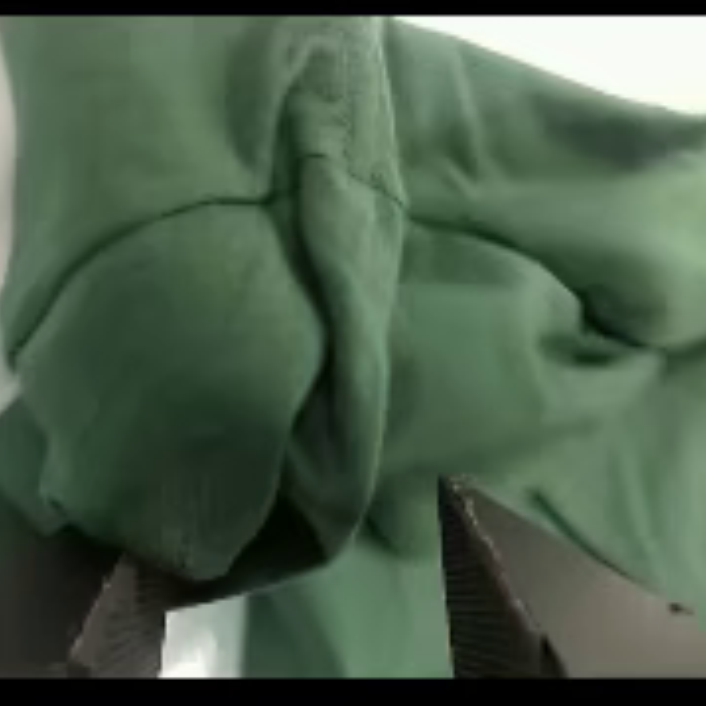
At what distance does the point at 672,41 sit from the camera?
39.0cm

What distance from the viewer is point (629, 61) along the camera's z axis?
365mm

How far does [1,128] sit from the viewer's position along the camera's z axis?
0.601 ft

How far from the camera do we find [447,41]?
27.7cm

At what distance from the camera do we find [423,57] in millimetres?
272

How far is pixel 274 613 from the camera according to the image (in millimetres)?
258
